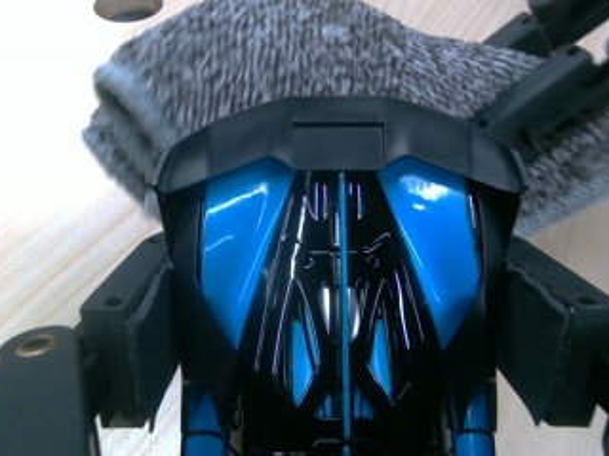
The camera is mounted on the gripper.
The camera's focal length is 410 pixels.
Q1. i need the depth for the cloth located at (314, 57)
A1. 113 millimetres, roughly.

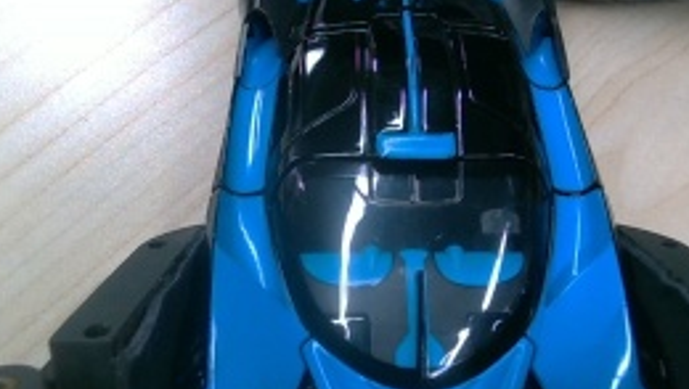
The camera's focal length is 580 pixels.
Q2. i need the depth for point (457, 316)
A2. 72 millimetres, roughly.

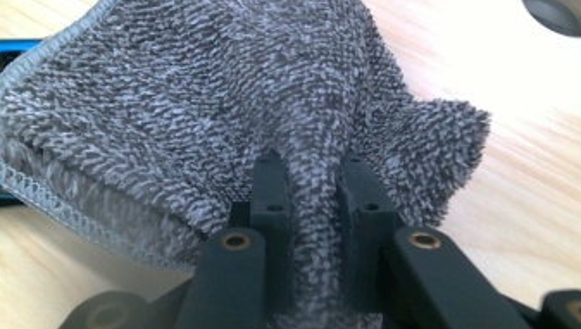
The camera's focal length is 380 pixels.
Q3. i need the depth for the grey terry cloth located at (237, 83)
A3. 101 millimetres, roughly.

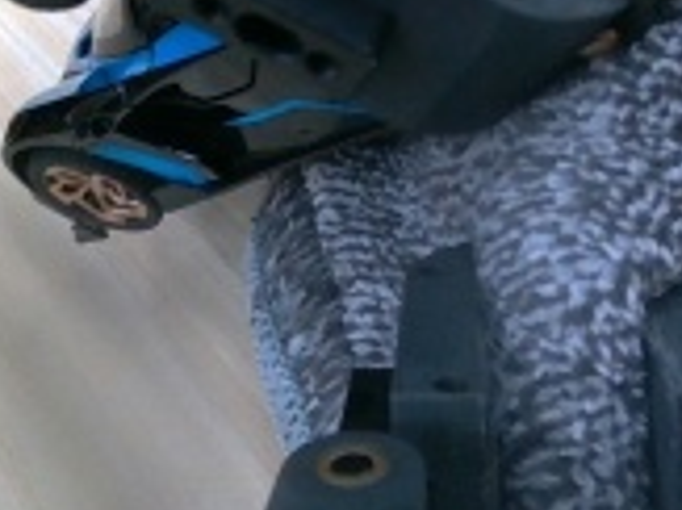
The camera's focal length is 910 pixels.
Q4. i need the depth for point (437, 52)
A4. 79 millimetres, roughly.

